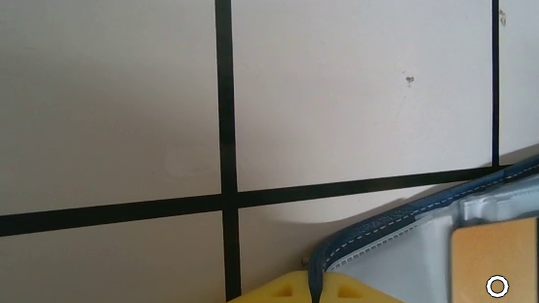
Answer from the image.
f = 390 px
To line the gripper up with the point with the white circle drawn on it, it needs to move 6cm to the right.
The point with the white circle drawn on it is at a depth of 13cm.
